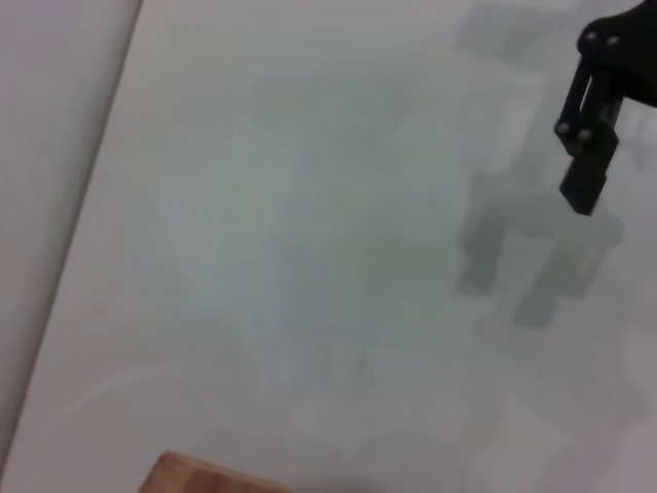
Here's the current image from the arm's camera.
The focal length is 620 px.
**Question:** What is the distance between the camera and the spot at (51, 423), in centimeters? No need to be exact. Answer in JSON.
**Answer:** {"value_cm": 38}

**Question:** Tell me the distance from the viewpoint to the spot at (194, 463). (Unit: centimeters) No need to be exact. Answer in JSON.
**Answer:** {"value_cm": 22}

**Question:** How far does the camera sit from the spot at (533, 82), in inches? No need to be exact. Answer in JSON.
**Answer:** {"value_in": 16}

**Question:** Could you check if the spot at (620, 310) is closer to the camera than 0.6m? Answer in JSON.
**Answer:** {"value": true}

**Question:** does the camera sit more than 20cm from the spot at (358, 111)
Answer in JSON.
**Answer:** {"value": true}

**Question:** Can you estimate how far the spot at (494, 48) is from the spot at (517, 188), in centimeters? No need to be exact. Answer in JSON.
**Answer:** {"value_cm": 11}

